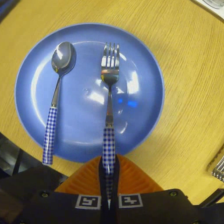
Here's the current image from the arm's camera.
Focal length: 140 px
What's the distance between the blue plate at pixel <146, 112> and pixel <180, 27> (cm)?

Somewhere around 18.1 cm.

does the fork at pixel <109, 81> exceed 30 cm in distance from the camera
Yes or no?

No.

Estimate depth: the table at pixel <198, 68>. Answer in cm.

The table at pixel <198, 68> sits about 19.2 cm away.

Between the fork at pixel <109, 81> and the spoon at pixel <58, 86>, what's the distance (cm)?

It comes to 7.3 cm.

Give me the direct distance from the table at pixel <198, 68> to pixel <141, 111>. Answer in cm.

I get 12.9 cm.

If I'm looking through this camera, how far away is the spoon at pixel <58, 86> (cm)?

Its depth is about 18.6 cm.

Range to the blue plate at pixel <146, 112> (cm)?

Maybe 18.3 cm.

